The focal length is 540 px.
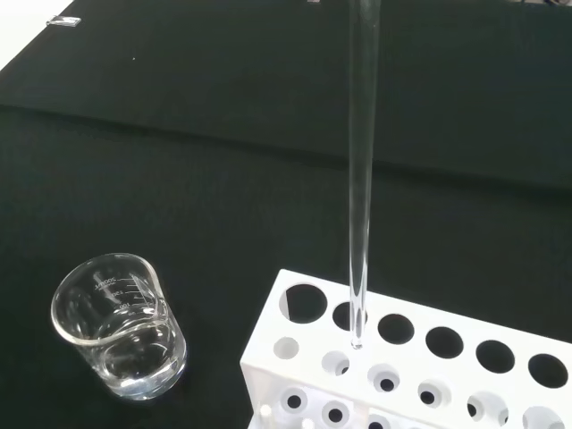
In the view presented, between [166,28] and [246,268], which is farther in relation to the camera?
[166,28]

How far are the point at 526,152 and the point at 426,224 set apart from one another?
14.2 centimetres

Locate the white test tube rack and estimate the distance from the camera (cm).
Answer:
(411, 367), 31.9 cm

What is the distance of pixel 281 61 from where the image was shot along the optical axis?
685 millimetres

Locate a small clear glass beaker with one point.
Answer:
(121, 335)

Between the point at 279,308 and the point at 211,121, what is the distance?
32.7 centimetres

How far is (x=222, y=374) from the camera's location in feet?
1.370

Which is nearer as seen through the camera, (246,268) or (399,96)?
(246,268)

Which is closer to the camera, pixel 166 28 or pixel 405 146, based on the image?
pixel 405 146

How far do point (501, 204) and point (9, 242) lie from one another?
0.461 meters

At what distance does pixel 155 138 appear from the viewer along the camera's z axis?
605 millimetres

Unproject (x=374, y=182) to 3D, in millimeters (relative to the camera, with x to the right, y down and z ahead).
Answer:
(84, -32, 537)

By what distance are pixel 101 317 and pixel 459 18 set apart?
58.4 cm

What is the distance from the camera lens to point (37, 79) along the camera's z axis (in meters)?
0.696

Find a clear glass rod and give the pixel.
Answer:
[360,178]

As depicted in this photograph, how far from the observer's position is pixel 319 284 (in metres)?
0.360

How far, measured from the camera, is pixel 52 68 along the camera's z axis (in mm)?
712

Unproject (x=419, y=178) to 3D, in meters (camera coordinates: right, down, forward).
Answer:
(0.128, -0.036, 0.536)

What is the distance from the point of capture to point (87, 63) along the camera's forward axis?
71.2 cm

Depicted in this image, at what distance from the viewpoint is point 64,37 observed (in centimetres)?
76.2
